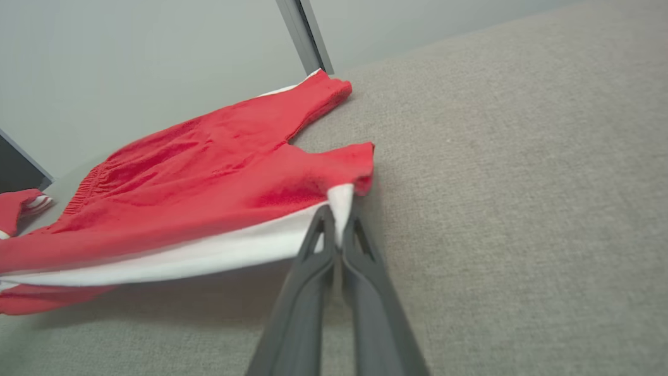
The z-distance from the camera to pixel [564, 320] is 12cm.
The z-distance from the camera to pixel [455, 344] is 12cm.
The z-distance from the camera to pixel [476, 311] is 13cm.
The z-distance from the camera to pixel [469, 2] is 60cm.
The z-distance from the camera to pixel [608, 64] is 22cm.
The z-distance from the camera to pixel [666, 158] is 15cm.
